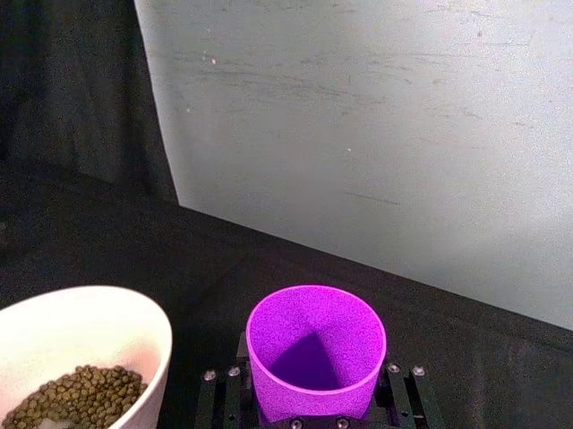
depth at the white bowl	0.245 metres
